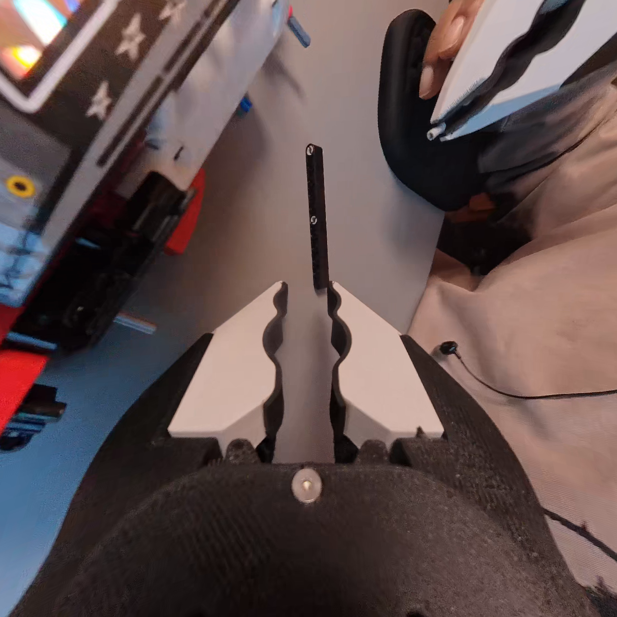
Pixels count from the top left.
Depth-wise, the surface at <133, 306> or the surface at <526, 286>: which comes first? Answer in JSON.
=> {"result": "surface at <133, 306>"}
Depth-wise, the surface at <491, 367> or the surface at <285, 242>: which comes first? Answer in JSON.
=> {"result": "surface at <285, 242>"}
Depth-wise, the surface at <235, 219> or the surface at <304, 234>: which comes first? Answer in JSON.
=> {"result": "surface at <235, 219>"}
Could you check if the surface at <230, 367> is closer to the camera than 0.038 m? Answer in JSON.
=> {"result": false}
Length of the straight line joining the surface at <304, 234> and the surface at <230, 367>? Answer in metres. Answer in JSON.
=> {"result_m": 0.108}
